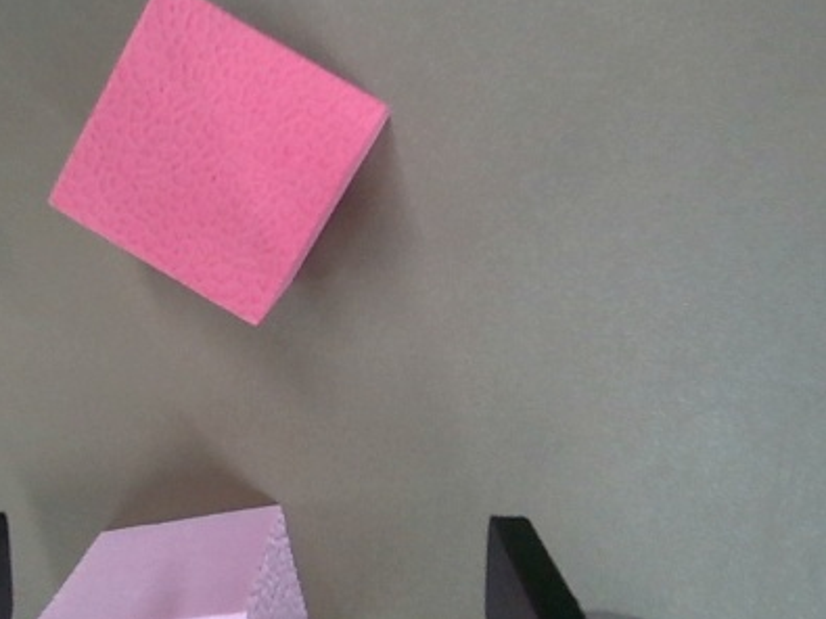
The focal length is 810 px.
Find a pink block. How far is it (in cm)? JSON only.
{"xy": [220, 147], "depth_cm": 18.5}
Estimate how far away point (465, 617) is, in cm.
25.9
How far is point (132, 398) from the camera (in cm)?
26.2
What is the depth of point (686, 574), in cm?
24.8
